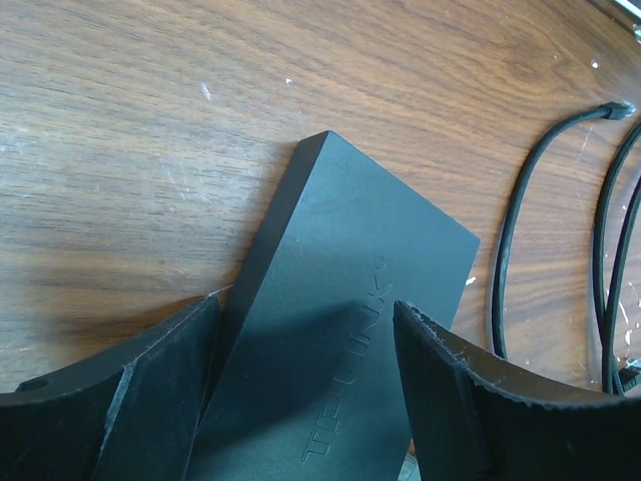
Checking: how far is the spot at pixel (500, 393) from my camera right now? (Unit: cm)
About 6.5 centimeters

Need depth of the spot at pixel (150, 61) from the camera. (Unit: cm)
About 13.7 centimeters

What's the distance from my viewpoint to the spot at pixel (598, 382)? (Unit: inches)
About 12.5 inches

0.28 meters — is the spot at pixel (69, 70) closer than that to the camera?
Yes

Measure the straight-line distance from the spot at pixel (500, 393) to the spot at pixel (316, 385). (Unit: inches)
About 3.6 inches

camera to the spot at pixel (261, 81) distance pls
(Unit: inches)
About 6.2 inches

